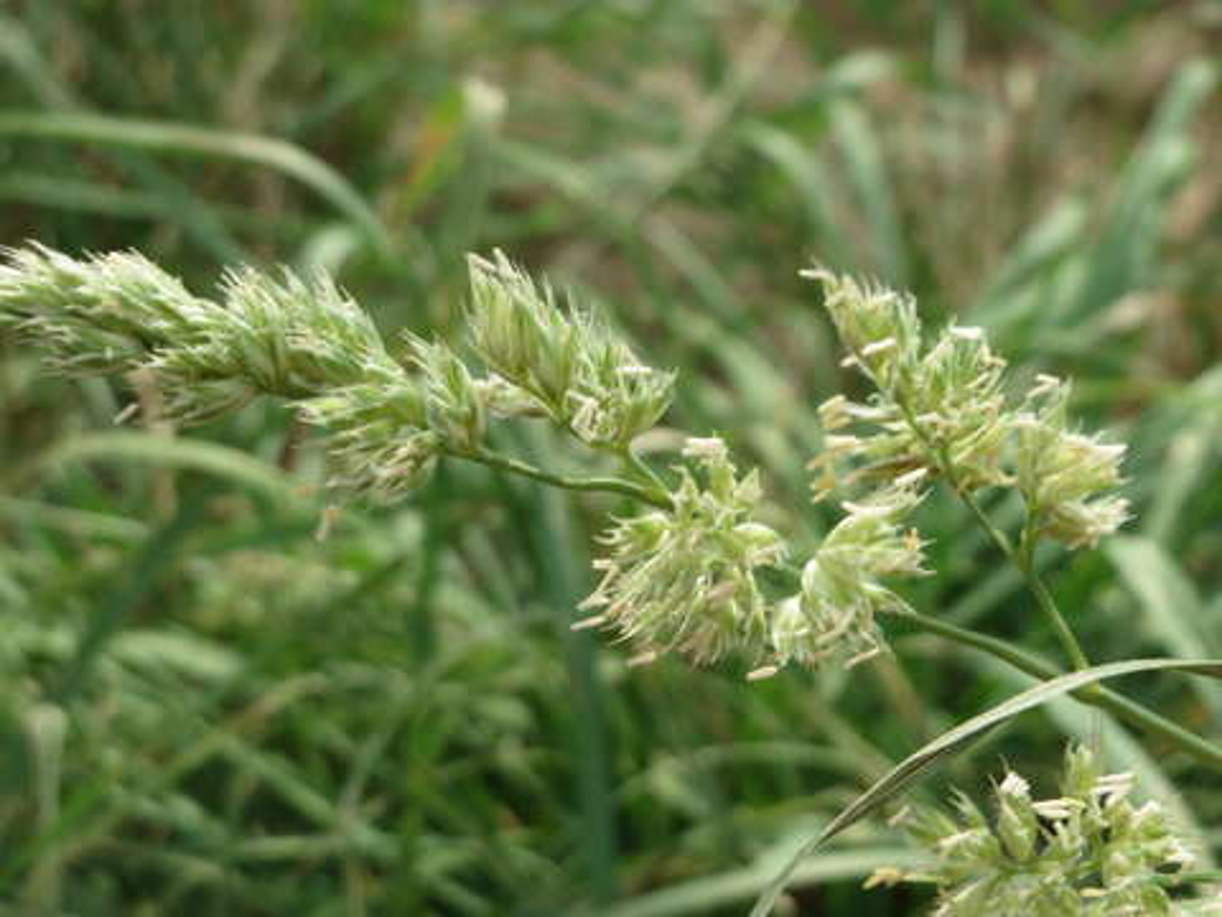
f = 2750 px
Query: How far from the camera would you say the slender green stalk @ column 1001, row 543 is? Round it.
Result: 25 centimeters.
